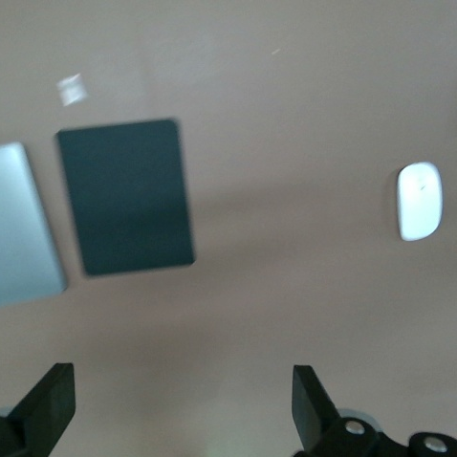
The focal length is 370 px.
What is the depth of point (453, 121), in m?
0.520
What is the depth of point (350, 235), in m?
0.553
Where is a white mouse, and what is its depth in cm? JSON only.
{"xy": [420, 186], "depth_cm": 52.5}
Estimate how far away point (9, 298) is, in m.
0.522
